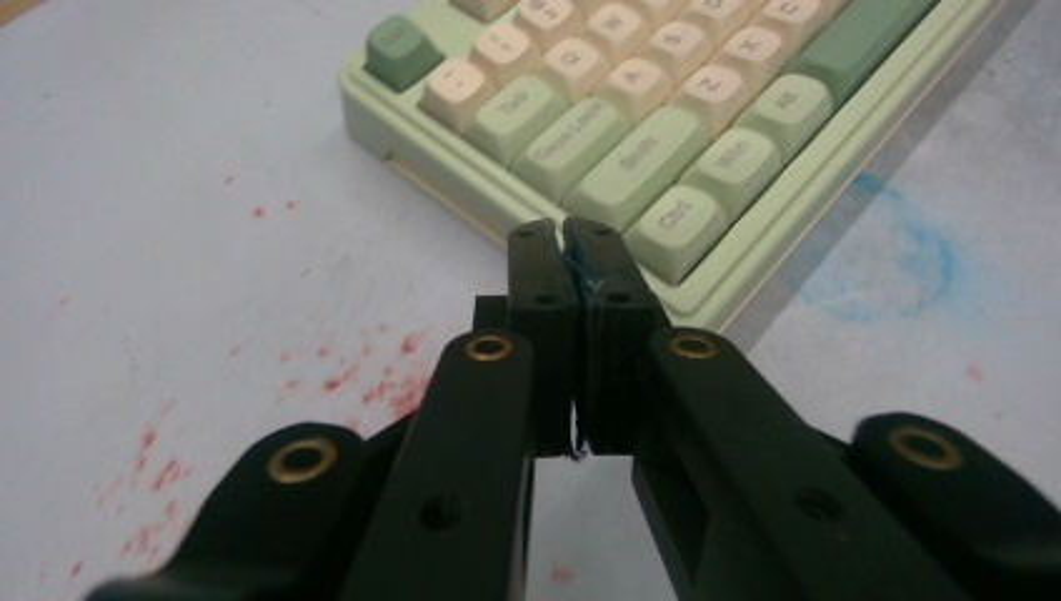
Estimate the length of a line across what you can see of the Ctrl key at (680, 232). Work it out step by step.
Physical span ≈ 1.7 cm
Edges: (653, 205), (702, 254)
Span in the image = √((702 - 653)² + (254 - 205)²) = 69 px
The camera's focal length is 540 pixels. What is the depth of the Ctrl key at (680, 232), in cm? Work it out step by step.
Depth = focal length · physical span / span in the image = 540 · 1.7 / 69 = 13.3 cm
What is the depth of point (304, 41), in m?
0.24
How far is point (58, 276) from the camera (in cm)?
19.1
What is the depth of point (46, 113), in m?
0.24
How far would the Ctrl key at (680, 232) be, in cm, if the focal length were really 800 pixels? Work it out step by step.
Depth = focal length · physical span / span in the image = 800 · 1.7 / 69 = 19.7 cm
